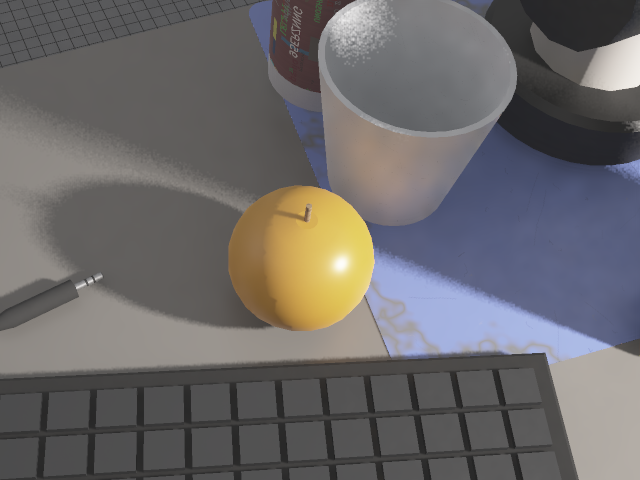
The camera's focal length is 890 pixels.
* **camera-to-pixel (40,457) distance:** 35cm
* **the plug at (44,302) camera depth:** 40cm
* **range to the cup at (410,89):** 46cm
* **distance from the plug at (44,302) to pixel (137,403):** 7cm
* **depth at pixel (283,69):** 47cm
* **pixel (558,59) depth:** 46cm
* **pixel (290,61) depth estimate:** 46cm
